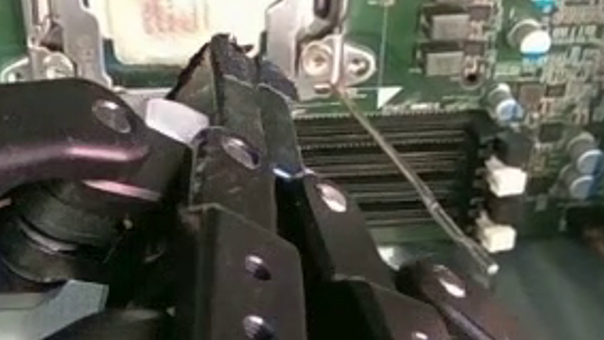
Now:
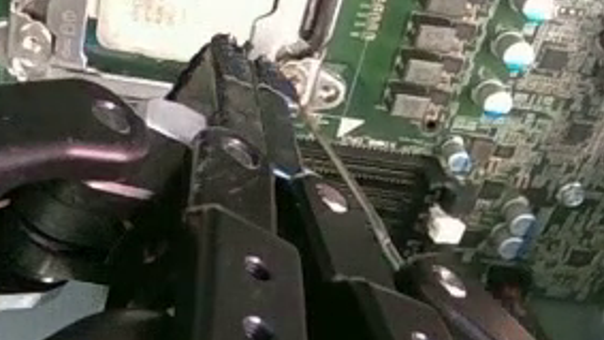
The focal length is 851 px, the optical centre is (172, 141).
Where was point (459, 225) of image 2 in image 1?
[520, 174]
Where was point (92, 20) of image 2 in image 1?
[108, 40]
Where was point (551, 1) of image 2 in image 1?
out of view
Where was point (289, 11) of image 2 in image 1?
out of view
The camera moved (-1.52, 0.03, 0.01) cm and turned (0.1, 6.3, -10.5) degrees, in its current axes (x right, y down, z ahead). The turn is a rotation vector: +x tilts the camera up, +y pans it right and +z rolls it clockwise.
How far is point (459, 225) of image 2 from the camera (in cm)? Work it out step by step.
In image 1: (520, 174)
Lens distortion: small
With the camera's turn undone = (520, 174) rotated by (-0.1, -6.3, 10.5) degrees = (404, 226)
Parallax in x = 404 − 459 = -55 px
Pixels from centre = 404 − 172 = 232 px
Depth = (focal length × move right − pixels from centre × move ahead) / parallax = (851 × (-1.52) − 232 × 0.01) / (-55) = (-1293.52 − 2.32) / (-55) = -1295.84 / (-55) = 23.6 cm
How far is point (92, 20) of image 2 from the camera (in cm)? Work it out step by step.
In image 1: (108, 40)
Lens distortion: small
With the camera's turn undone = (108, 40) rotated by (-0.1, -6.3, 10.5) degrees = (33, 21)
Parallax in x = 33 − 92 = -59 px
Pixels from centre = 33 − 172 = -139 px
Depth = (focal length × move right − pixels from centre × move ahead) / parallax = (851 × (-1.52) − (-139) × 0.01) / (-59) = (-1293.52 − (-1.39)) / (-59) = -1292.13 / (-59) = 21.9 cm
